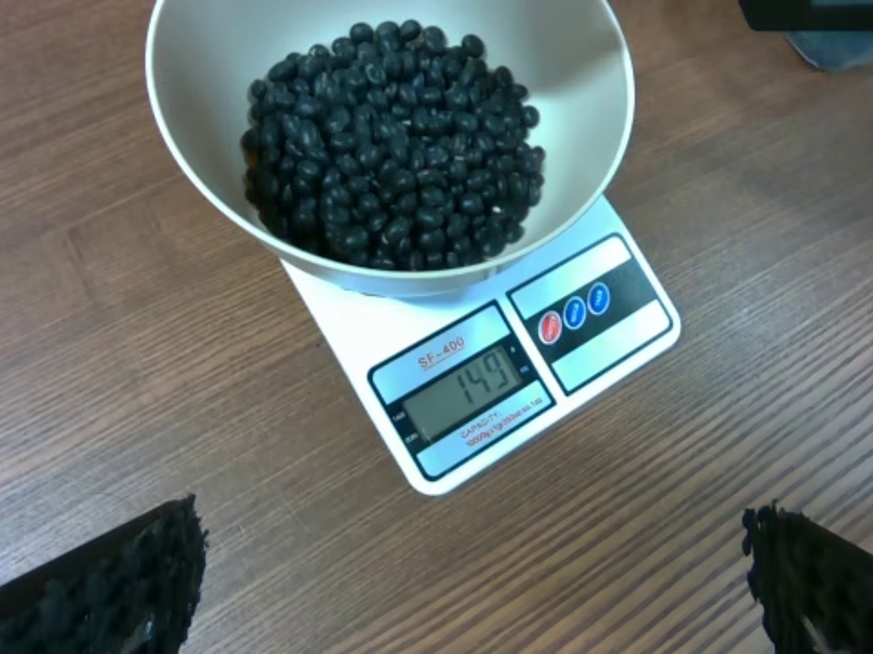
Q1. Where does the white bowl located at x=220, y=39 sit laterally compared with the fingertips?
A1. Left 4.1 in

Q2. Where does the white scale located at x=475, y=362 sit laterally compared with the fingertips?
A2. Left 0.3 in

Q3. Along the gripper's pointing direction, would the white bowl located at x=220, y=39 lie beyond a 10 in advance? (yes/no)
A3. No

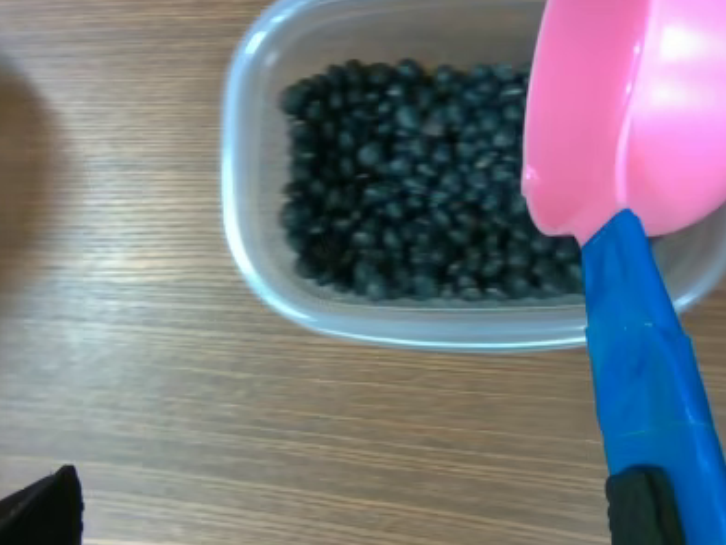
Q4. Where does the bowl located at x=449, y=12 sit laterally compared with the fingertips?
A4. Right 1.0 in

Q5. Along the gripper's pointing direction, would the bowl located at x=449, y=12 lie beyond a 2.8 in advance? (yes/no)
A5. Yes

